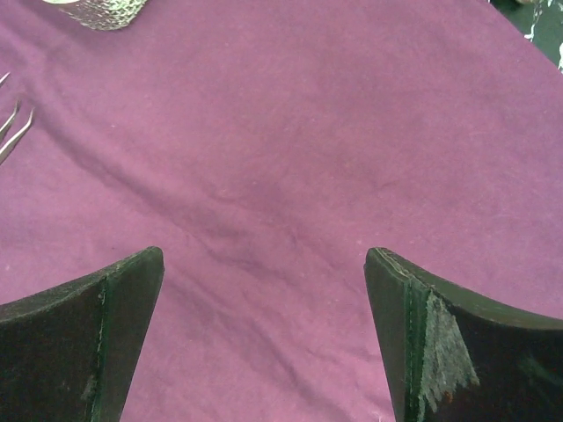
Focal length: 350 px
Question: How far is the large purple cloth at pixel (x=268, y=140) from my fingertips? Roughly is fine.
Answer: From the end effector fingertips to the large purple cloth at pixel (x=268, y=140) it is 14 cm.

Question: how much distance between gripper fingers and the thin metal tweezers at pixel (x=12, y=141)
Roughly is fine.
Answer: From the fingertips, the distance to the thin metal tweezers at pixel (x=12, y=141) comes to 24 cm.

